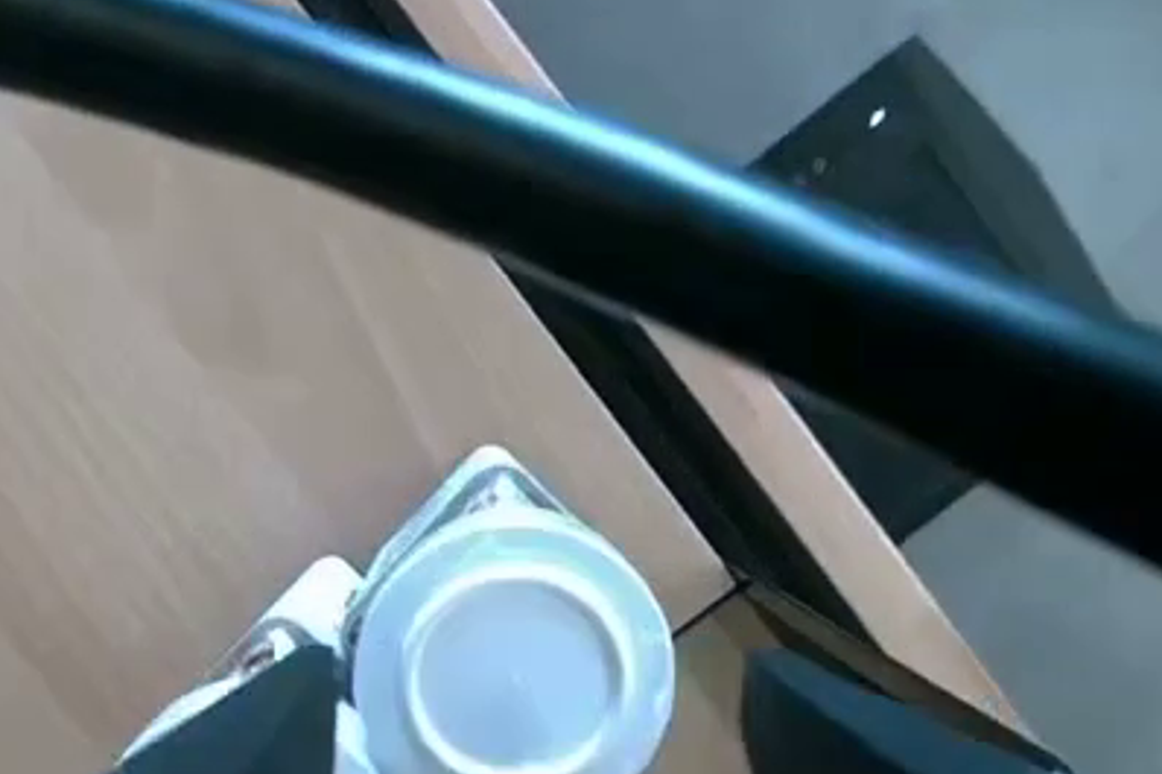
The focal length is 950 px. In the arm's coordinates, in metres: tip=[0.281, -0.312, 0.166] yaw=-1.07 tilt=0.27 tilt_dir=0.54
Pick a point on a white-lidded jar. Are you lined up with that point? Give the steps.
White-lidded jar: pixel (506, 620)
Spot straight below the gripper: (524, 639)
Offset right in the picture ≈ -0.002 m
Offset up in the picture ≈ 0.002 m
Picture right, in the arm's axes = (cos(yaw), sin(yaw)) = (cos(-1.07), sin(-1.07)) = (0.480, -0.877)
Picture up, in the arm's axes = (-sin(yaw), cos(yaw)) = (0.877, 0.480)
Move = offset right × picture right + offset up × picture up = -0.002 × (0.480, -0.877) + 0.002 × (0.877, 0.480) = (0.001, 0.003) m
Target = tip + move = (0.281, -0.312) + (0.001, 0.003) = (0.282, -0.309) m
Distance to move = √(0.001² + 0.003²) = 0.003 m
Lined up (within 0.02 m)? 0.003 < 0.02, so yes
